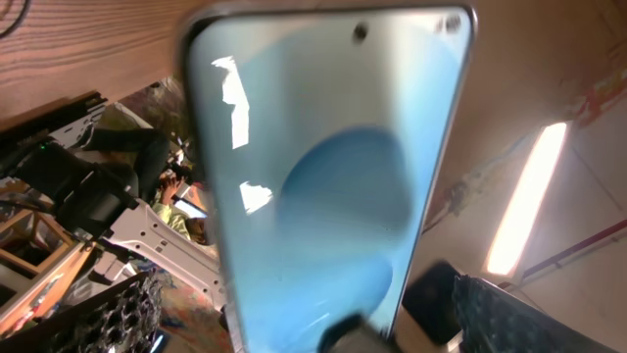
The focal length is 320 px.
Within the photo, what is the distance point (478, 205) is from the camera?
8.283 ft

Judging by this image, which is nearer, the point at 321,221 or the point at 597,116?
the point at 321,221

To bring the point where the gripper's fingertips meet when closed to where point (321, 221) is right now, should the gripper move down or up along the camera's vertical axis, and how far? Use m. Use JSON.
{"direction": "up", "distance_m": 0.021}

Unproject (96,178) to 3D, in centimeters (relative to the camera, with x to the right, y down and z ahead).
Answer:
(-28.7, 0.2, 41.5)

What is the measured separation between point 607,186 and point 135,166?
3.004 metres

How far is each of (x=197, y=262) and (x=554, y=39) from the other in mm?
2619

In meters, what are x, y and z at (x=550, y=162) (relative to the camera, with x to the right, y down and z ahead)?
(1.401, -0.089, 1.866)

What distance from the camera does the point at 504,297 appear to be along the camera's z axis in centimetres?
7.6

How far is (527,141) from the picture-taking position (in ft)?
7.610

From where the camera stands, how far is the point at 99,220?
413 mm

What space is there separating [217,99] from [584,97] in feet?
9.331

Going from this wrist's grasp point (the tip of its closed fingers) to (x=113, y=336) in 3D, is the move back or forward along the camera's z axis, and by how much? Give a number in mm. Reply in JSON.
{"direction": "back", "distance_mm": 19}

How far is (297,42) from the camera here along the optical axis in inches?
2.61

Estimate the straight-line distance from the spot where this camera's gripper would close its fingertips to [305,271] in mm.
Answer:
8

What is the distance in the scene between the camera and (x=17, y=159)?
1.268ft

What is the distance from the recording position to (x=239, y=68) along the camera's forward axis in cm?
6.4

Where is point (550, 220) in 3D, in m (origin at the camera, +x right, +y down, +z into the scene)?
(1.649, 0.299, 2.194)

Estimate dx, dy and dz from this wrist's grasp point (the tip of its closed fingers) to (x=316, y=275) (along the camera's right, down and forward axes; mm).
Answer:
(2, -1, 10)

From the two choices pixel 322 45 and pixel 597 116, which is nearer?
pixel 322 45

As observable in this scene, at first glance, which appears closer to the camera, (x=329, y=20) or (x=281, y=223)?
(x=329, y=20)

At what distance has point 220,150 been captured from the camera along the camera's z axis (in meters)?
0.071

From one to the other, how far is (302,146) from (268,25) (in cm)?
2.9

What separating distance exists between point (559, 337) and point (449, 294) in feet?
0.499

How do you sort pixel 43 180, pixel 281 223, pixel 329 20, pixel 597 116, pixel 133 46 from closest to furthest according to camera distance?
pixel 329 20
pixel 281 223
pixel 43 180
pixel 133 46
pixel 597 116

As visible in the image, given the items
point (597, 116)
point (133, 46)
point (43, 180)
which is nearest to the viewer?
point (43, 180)

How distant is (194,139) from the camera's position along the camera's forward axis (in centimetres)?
6.8

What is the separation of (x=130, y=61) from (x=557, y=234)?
266.9 cm
